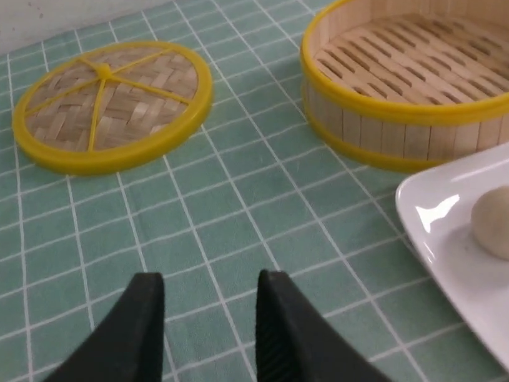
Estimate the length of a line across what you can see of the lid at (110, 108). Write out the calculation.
Real span ~ 21.7 cm
Opposite edges: (15, 138), (210, 78)
Apparent span = sqrt((210 - 15)**2 + (138 - 78)**2) = 204 px
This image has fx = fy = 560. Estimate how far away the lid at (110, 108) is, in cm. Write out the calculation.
Depth = focal length * real span / apparent span = 560 * 21.7 / 204 = 59.6 cm
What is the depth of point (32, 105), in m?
0.622
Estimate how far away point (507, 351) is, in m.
0.351
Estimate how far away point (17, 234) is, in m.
0.518
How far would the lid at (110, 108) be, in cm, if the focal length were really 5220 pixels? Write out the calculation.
Depth = focal length * real span / apparent span = 5220 * 21.7 / 204 = 555.3 cm
